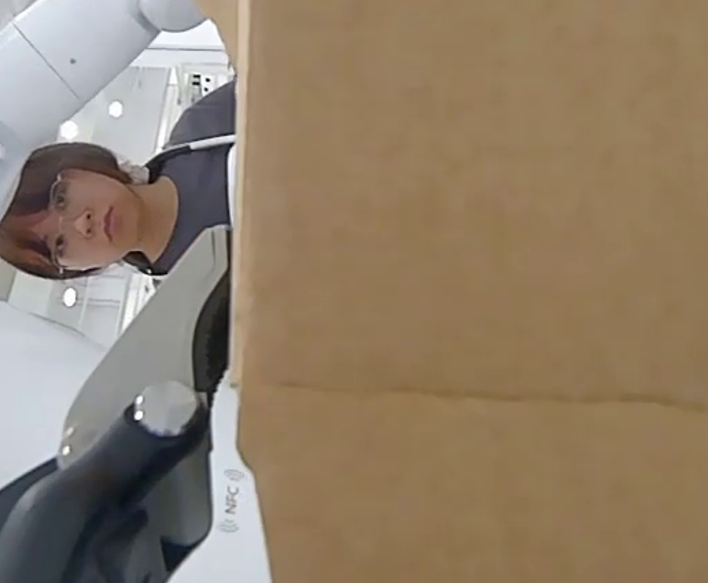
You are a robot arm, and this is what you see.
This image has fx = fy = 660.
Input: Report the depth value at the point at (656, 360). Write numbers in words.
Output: Three inches.
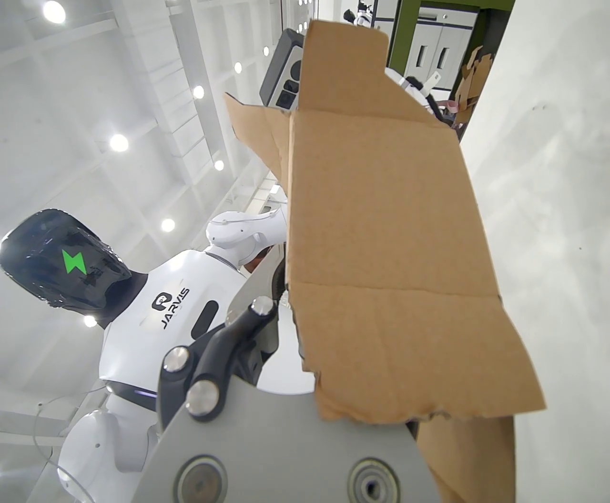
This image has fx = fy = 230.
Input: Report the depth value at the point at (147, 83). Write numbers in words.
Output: One hundred fifty inches.
